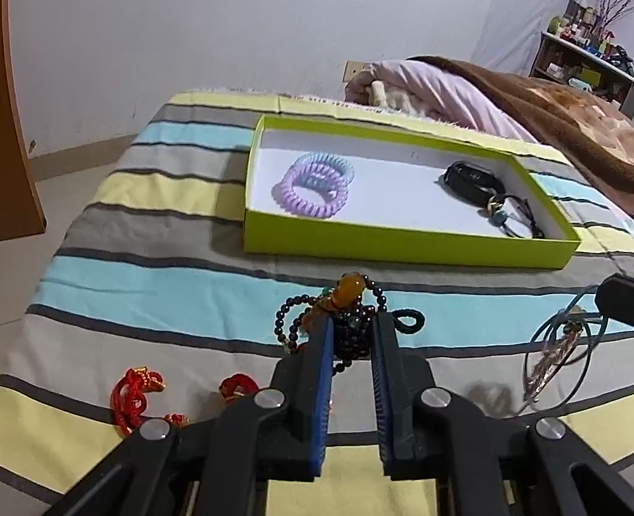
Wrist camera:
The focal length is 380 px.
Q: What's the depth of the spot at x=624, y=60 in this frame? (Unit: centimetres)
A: 142.4 cm
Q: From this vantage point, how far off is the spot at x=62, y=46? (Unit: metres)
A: 0.818 m
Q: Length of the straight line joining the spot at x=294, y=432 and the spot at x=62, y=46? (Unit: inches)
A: 50.0 in
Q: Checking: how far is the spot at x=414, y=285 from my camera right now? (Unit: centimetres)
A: 24.9 cm
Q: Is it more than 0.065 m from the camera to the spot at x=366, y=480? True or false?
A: True
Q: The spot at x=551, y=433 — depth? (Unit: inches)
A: 2.4 in
